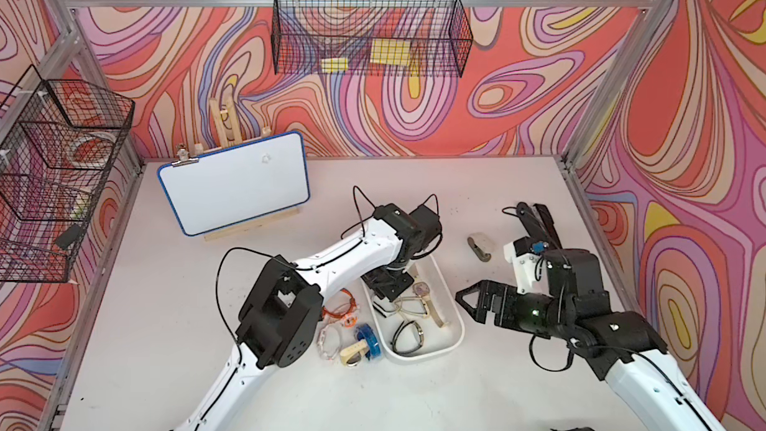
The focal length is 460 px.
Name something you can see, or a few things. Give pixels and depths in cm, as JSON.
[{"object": "blue framed whiteboard", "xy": [229, 185], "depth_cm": 91.3}]
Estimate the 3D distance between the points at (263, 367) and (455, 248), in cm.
58.9
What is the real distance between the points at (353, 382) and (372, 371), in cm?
4.2
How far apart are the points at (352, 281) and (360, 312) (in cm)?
32.0
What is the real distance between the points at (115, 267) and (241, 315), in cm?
54.4
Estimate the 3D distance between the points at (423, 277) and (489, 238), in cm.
18.7
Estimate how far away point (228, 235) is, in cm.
104.9
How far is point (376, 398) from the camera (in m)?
0.848
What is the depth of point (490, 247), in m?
1.021
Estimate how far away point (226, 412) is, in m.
0.623
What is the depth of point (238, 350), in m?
0.613
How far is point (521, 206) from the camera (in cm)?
108.8
